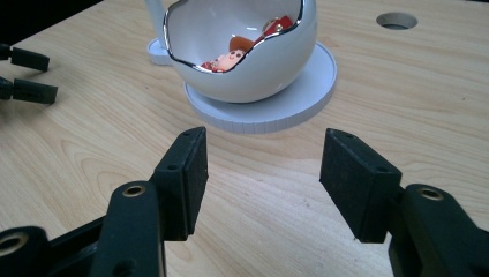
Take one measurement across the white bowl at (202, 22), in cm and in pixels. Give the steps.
Physical span ≈ 12.3 cm
Edges: (168, 51), (311, 51)
Apparent span = 311 − 168 = 143 px
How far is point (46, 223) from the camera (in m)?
0.205
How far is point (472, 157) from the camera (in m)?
0.194
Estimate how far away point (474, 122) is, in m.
0.214
